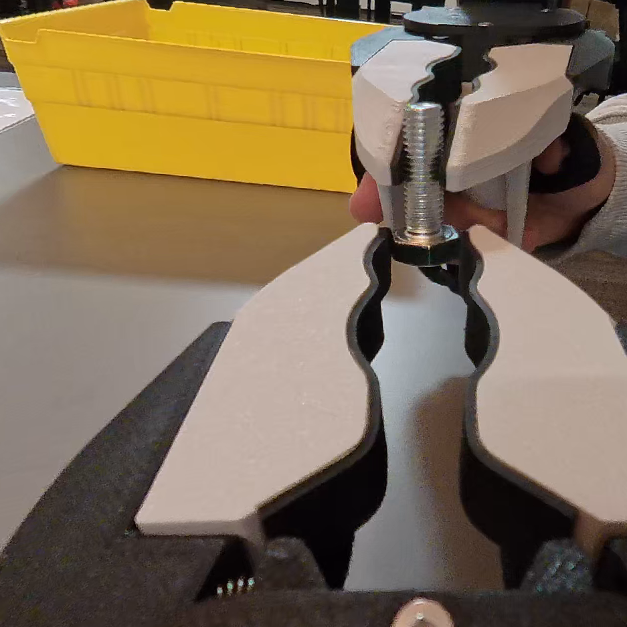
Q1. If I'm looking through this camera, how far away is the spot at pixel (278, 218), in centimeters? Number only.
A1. 39.6

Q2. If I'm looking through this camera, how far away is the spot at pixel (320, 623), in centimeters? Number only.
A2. 5.5

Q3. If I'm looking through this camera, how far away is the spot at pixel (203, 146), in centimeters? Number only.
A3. 42.9

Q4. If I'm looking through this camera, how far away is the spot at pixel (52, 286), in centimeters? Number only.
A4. 33.5

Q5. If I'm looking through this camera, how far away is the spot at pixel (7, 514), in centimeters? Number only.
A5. 21.8

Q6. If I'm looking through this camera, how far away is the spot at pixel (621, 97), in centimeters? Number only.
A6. 27.3

